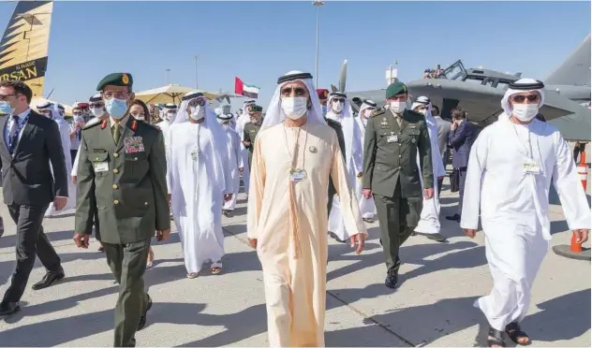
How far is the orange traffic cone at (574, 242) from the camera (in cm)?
526.2
